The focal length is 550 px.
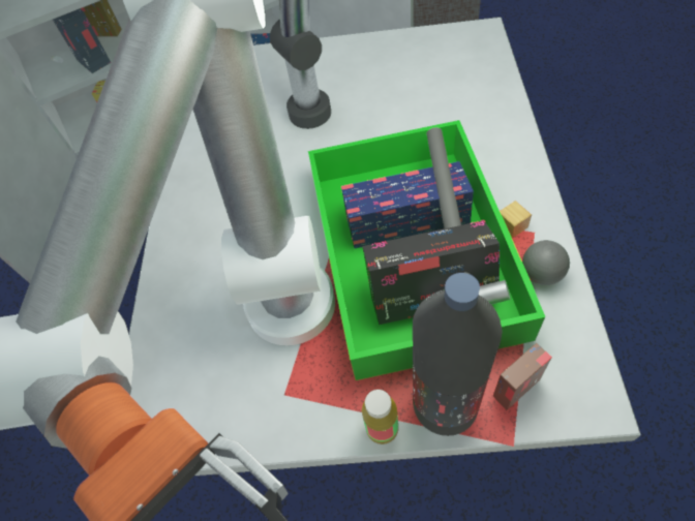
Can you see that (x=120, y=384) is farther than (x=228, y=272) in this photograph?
No

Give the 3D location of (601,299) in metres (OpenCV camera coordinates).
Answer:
(0.846, 0.129, 1.823)

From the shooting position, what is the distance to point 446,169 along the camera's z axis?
2.763 feet

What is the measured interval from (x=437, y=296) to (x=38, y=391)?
1.174 ft

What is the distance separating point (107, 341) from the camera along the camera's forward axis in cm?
52.2

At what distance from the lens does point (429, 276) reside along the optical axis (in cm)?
75.0

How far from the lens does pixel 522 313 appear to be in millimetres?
780

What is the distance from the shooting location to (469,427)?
2.354 feet

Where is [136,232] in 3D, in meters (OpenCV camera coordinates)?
(-0.193, -0.026, 0.509)

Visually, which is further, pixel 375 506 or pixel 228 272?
pixel 375 506

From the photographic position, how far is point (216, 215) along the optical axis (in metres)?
0.962

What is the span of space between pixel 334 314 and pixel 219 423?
222 mm

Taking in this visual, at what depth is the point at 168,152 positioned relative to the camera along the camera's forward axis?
1.681 feet

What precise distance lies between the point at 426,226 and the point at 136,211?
486 mm

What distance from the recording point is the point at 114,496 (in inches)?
16.81

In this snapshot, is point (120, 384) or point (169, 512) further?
point (169, 512)

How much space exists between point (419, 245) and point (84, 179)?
16.94 inches
